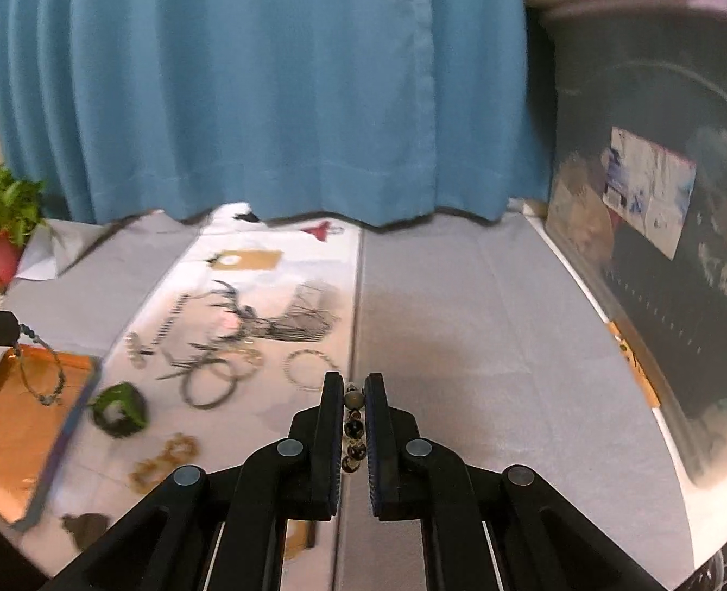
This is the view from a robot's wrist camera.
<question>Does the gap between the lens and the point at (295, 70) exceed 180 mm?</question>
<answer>yes</answer>
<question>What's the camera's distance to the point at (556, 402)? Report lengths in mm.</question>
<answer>291 mm</answer>
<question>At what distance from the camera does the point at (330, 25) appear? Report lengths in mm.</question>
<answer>380 mm</answer>
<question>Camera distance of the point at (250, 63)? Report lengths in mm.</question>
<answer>409 mm</answer>
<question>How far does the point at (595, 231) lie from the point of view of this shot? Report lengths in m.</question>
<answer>0.415 m</answer>
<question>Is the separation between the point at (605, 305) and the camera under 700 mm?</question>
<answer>yes</answer>
